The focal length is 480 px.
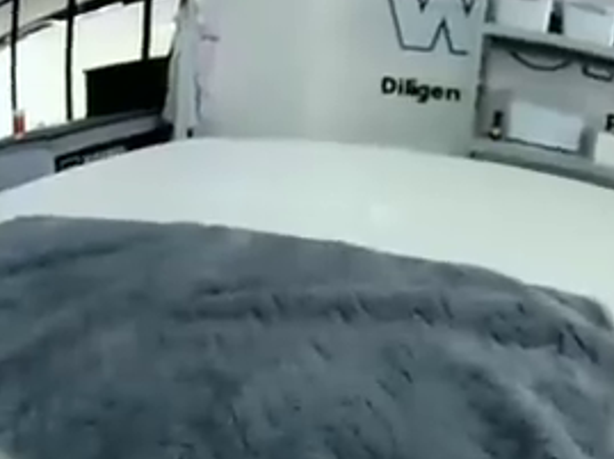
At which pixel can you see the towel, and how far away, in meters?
[270, 409], 0.209 meters

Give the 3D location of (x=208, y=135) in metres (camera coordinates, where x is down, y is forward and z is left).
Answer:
(-0.615, 3.006, 0.621)

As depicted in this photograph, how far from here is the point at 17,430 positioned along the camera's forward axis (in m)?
0.195

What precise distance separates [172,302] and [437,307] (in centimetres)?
17.8

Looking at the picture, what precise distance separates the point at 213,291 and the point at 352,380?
5.66 inches

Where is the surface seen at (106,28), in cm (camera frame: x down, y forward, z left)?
(-194.6, 391.2, 183.4)

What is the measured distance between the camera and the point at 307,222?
52.2 cm

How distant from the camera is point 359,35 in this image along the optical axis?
2718 millimetres

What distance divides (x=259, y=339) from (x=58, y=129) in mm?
2708

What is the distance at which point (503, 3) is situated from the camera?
6.465 ft

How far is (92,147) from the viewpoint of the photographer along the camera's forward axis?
8.093ft

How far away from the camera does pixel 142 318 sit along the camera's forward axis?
0.985ft

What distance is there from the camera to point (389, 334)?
276 millimetres

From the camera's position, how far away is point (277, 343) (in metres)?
0.266

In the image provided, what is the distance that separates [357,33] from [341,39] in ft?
0.331

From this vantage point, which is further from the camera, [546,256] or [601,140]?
[601,140]

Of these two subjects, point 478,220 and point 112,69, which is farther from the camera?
point 112,69

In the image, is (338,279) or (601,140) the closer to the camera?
(338,279)
